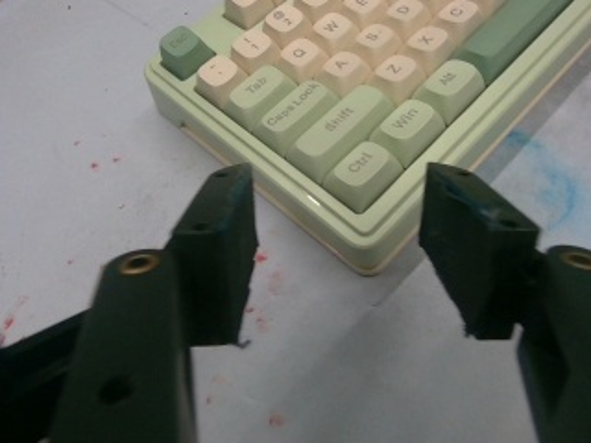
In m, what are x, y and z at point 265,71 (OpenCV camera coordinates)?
(-0.012, -0.060, 0.161)

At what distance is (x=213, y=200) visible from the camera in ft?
0.299

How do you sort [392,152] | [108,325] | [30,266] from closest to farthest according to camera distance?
[108,325] < [392,152] < [30,266]

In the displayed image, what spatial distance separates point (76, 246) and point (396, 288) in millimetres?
141

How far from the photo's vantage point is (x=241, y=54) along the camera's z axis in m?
0.166

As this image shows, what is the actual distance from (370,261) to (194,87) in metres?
0.105

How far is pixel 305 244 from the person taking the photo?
156mm

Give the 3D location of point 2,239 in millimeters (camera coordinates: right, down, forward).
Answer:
(-139, 8, 197)

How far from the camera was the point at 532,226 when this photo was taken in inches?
2.94

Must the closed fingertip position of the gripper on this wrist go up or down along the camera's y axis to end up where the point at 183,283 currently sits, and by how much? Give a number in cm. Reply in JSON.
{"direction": "down", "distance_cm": 1.7}

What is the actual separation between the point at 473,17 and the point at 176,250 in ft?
0.475

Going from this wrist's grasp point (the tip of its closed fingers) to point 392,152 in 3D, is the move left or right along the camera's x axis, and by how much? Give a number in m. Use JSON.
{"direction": "right", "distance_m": 0.022}

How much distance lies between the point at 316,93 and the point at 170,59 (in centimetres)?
6.9

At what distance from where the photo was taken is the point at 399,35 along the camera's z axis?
0.158 metres

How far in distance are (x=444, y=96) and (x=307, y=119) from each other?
0.160ft

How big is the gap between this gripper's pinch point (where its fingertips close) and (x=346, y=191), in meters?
0.025

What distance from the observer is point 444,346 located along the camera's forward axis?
125mm

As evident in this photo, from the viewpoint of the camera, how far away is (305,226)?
0.152 m

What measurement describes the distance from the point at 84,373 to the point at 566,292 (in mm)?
76

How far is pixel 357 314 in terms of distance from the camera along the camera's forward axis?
137 mm

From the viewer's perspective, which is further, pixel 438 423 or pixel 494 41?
pixel 494 41

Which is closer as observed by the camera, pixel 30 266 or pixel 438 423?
pixel 438 423

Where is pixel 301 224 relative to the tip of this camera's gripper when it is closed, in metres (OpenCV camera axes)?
(-0.008, 0.006, 0.048)

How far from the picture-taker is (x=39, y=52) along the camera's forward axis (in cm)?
27.7

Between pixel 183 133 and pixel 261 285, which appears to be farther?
pixel 183 133

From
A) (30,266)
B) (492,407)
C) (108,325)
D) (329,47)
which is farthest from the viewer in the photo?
(30,266)

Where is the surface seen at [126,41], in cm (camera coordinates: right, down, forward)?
(-10.6, -11.4, 25.8)
